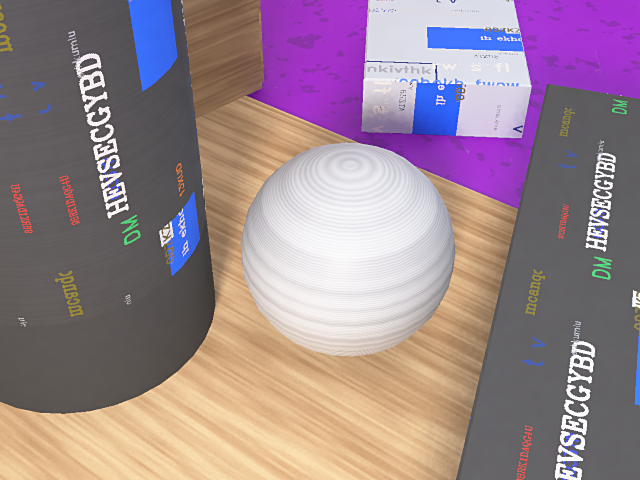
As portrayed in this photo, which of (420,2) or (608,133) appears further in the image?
(420,2)

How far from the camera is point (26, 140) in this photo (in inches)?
7.78

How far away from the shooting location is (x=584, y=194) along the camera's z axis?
0.847ft

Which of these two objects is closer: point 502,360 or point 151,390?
point 502,360

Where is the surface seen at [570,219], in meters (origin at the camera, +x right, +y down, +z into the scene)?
(0.073, -0.006, 0.250)

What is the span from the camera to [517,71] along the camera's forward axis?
364 millimetres

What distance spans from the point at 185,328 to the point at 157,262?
35 mm

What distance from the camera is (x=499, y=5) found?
40.7 cm

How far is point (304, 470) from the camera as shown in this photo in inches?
9.85

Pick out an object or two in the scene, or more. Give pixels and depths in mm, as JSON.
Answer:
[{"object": "ball", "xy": [348, 249], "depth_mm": 237}]

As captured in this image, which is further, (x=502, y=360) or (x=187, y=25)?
(x=187, y=25)

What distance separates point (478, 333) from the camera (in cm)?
28.9

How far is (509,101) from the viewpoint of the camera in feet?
1.187

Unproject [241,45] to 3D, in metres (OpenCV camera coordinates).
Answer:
(-0.034, -0.085, 0.378)

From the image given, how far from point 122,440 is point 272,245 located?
2.95 inches

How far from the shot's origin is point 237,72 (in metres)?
0.385

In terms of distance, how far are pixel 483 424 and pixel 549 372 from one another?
2.4 centimetres

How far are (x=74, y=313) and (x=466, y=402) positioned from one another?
121mm
